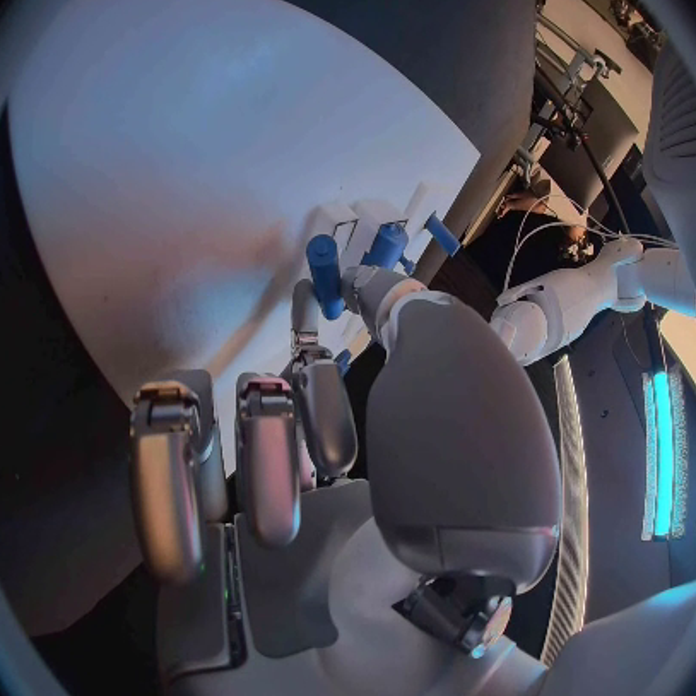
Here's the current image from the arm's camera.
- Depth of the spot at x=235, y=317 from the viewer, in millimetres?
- about 110 millimetres
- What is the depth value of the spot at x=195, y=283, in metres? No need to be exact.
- about 0.08 metres
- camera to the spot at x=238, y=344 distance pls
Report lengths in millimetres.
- about 127 millimetres
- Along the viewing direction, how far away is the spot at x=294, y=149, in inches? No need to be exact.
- about 3 inches
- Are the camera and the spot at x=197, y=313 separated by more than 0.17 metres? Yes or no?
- no
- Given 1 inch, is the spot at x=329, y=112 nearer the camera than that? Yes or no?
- no
